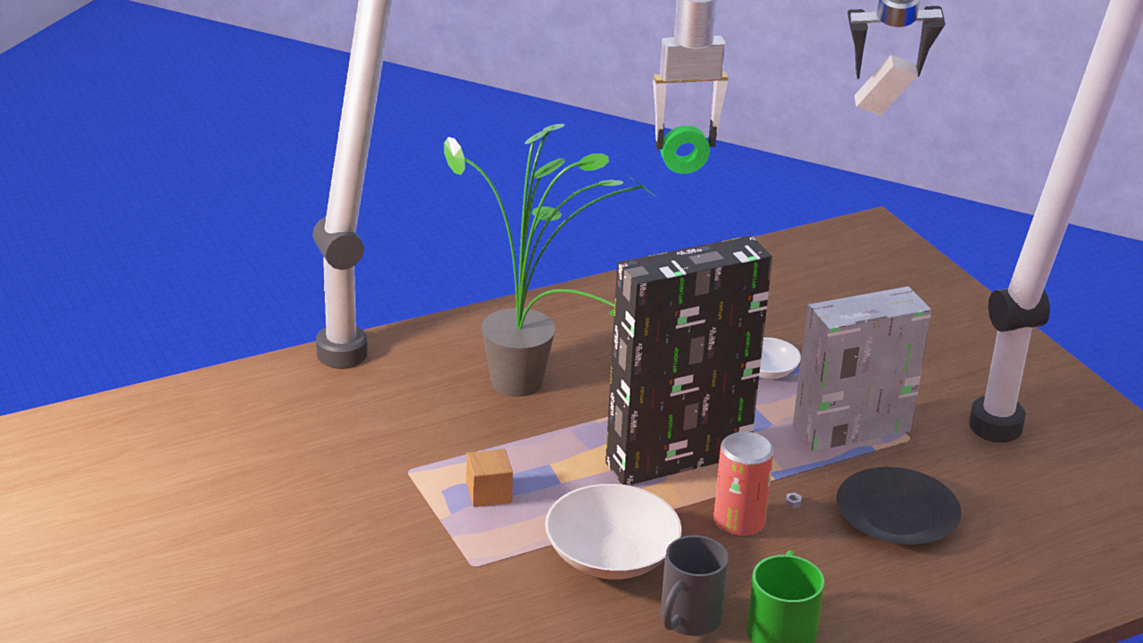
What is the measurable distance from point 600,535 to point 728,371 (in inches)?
10.64

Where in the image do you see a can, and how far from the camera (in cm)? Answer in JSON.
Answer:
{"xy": [743, 483], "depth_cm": 236.2}

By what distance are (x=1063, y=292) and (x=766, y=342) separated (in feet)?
6.93

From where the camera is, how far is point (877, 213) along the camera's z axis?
3126 mm

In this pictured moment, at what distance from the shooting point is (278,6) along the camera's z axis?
18.585 feet

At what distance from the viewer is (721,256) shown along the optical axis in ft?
7.80

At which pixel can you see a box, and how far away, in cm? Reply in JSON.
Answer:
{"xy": [860, 367], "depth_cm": 251.6}

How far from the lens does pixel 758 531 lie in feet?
7.92

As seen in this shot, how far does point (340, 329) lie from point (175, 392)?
0.24 m

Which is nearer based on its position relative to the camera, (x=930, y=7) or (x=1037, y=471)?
(x=1037, y=471)

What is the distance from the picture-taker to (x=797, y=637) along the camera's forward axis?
7.276ft

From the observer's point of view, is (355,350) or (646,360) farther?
(355,350)

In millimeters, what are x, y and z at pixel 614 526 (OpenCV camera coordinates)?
(55, 259, 2406)

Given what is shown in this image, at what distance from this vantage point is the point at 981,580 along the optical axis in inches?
92.87

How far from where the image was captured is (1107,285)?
15.367 ft

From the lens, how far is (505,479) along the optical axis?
2426 mm

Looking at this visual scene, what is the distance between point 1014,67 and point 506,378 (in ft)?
8.45

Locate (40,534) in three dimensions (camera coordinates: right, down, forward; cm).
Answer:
(-66.0, 26.5, 236.4)
